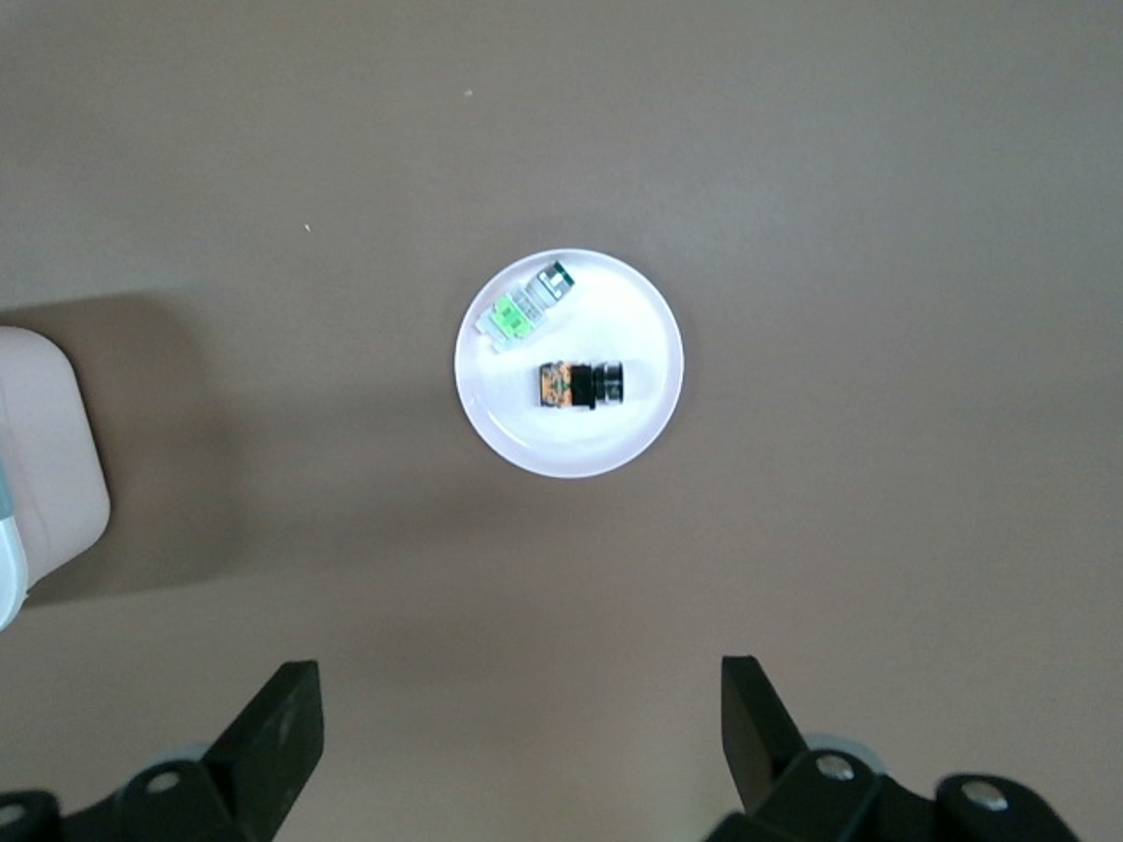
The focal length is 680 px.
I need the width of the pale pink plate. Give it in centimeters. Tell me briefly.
Best guess: 18.5 centimetres.
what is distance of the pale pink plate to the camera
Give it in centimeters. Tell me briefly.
Roughly 56.9 centimetres from the viewpoint.
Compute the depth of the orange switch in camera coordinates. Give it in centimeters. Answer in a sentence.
It's roughly 53.5 centimetres from the lens.
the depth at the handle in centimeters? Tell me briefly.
About 48.9 centimetres.
